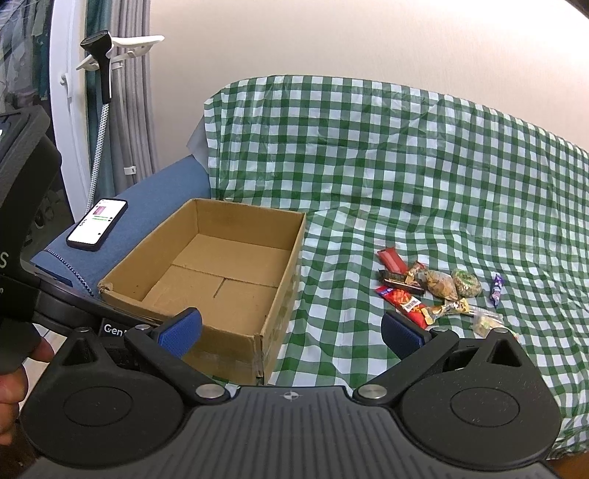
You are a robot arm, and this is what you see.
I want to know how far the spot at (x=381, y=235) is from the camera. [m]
0.753 meters

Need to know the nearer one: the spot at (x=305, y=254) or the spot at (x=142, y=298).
The spot at (x=142, y=298)

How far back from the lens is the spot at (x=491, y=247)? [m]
0.694 meters

